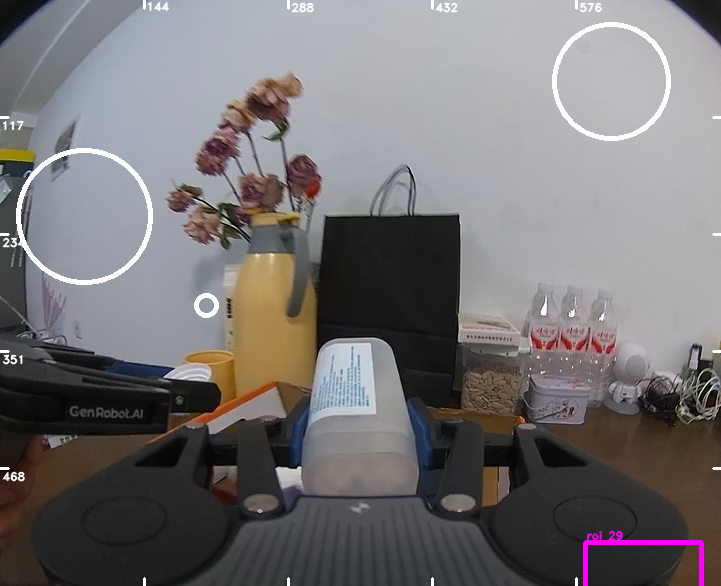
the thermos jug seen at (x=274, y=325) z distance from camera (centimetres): 48
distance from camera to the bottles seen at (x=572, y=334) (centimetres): 52
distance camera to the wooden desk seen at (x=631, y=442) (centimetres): 37
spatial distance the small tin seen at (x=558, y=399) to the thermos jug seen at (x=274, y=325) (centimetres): 46
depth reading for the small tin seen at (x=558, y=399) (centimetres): 47
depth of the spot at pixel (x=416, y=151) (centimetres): 61
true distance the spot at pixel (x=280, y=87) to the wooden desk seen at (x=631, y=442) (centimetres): 75
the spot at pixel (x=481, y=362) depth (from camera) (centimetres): 51
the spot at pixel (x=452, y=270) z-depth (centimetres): 52
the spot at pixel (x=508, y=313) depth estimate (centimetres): 61
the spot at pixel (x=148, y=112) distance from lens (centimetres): 86
